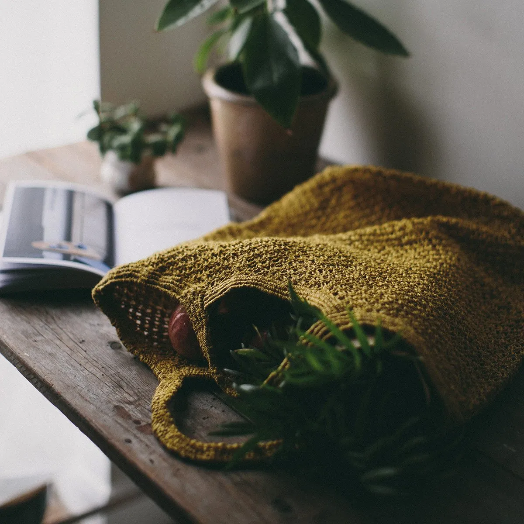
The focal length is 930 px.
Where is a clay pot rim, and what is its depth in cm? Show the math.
Pixel: (249, 100)
Endpoints: (204, 88), (336, 94)
Span in the image = sqrt((336 - 204)^2 + (94 - 88)^2) = 132 px
Real span ≈ 17.5 cm
Distance = focal length * real span / span in the image = 930 * 17.5 / 132 = 123.3 cm
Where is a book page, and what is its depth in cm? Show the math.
Pixel: (164, 219)
Endpoints: (115, 235), (226, 201)
Span in the image = sqrt((226 - 115)^2 + (235 - 201)^2) = 116 px
Real span ≈ 14.5 cm
Distance = focal length * real span / span in the image = 930 * 14.5 / 116 = 116.2 cm
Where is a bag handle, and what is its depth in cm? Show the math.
Pixel: (182, 439)
Endpoints: (155, 393), (259, 460)
Span in the image = sqrt((259 - 155)^2 + (460 - 393)^2) = 124 px
Real span ≈ 11.5 cm
Distance = focal length * real span / span in the image = 930 * 11.5 / 124 = 86.2 cm
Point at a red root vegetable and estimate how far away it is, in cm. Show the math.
Pixel: (183, 335)
Endpoints: (175, 309), (191, 359)
Span in the image = sqrt((191 - 175)^2 + (359 - 309)^2) = 52 px
Real span ≈ 5.3 cm
Distance = focal length * real span / span in the image = 930 * 5.3 / 52 = 94.8 cm
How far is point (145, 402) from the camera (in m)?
0.921
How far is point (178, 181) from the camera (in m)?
1.347
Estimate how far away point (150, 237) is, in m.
1.117
